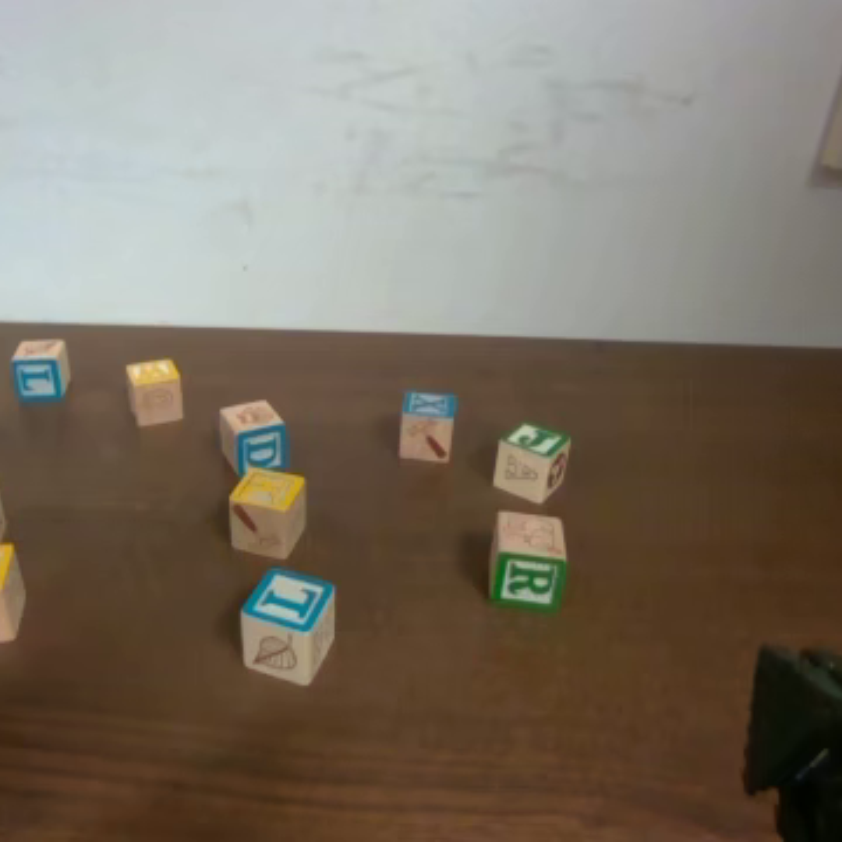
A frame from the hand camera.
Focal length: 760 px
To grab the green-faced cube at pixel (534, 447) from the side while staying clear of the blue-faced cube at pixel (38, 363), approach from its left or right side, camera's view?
right
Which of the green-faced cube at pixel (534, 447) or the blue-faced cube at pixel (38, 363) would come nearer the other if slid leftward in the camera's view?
the green-faced cube
